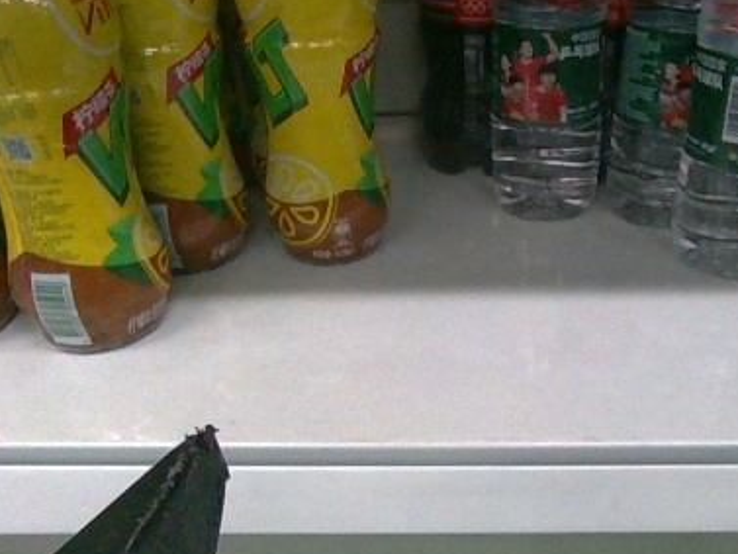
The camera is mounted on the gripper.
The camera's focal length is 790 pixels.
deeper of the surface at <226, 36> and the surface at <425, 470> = surface at <226, 36>
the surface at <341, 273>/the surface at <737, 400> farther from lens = surface at <341, 273>
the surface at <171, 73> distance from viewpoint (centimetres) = 37.4
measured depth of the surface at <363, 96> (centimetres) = 38.9
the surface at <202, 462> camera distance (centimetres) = 9.4
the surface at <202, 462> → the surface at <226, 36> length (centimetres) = 34.9
